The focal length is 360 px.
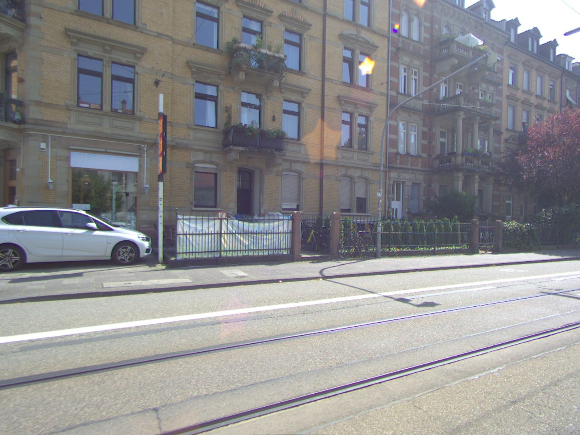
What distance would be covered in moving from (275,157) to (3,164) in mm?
11217

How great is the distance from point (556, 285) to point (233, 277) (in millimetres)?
7686

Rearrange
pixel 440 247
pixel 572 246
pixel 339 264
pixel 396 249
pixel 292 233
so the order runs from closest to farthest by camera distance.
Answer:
pixel 339 264, pixel 292 233, pixel 396 249, pixel 440 247, pixel 572 246

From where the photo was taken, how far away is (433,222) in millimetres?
16758

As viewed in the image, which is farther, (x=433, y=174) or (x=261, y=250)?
(x=433, y=174)

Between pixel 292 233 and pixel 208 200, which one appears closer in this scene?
pixel 292 233

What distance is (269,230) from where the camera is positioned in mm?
11776

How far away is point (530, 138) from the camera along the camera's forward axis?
2330cm

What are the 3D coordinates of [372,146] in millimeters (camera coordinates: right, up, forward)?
(5036, 4154, 21788)

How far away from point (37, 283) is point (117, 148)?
8732 millimetres

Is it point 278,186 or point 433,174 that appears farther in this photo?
point 433,174

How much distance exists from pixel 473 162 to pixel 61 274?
23889 millimetres

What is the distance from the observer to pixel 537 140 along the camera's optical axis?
23561mm

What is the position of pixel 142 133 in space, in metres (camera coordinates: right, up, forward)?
(-6.26, 3.43, 15.19)

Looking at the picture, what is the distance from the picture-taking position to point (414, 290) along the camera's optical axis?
294 inches

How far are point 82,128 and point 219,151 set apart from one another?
18.5ft

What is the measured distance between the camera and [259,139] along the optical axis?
55.8ft

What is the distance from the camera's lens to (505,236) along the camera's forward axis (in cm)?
1842

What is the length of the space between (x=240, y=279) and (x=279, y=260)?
2.98 meters

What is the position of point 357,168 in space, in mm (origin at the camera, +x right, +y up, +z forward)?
(4019, 2789, 21206)

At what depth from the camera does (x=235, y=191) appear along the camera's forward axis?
61.7 feet

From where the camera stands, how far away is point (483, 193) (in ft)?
81.3

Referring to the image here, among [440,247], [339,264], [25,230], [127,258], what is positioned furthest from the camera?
[440,247]
